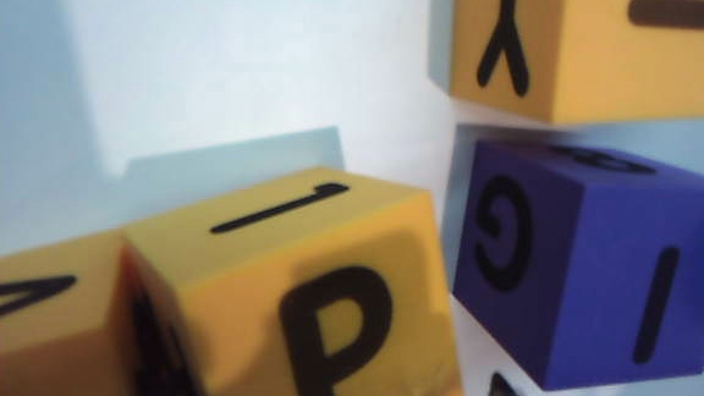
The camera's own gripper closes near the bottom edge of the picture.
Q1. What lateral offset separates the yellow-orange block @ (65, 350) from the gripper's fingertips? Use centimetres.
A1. 4.4 cm to the left, more or less.

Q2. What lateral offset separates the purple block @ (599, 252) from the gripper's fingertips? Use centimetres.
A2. 5.5 cm to the right, more or less.

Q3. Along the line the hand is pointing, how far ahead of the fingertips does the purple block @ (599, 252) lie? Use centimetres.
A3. That'd be 3.5 cm.

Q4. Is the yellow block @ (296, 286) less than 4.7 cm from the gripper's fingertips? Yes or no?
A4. yes

